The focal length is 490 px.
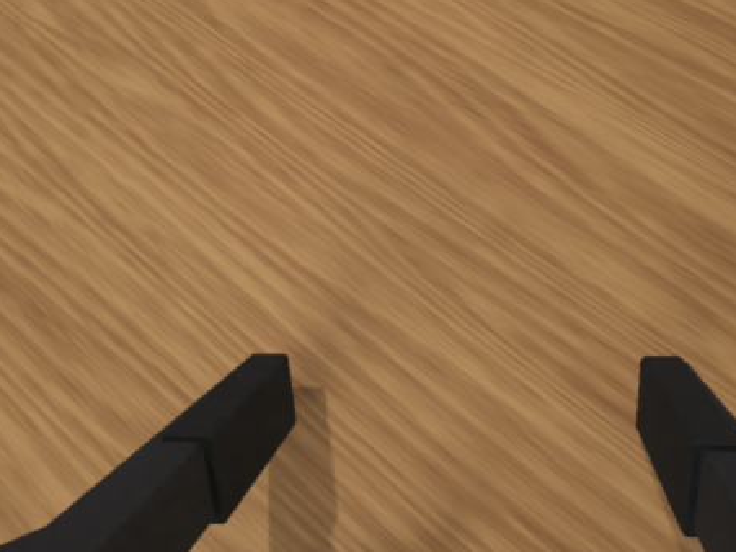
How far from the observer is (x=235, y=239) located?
147 mm

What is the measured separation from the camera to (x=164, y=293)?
0.146m

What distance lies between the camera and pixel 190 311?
143 millimetres

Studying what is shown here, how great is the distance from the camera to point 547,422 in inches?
4.40

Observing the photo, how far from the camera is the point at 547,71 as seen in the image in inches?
5.59

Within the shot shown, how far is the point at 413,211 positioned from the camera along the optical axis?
0.450ft

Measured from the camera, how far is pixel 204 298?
0.470 feet

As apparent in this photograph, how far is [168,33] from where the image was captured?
0.178 m
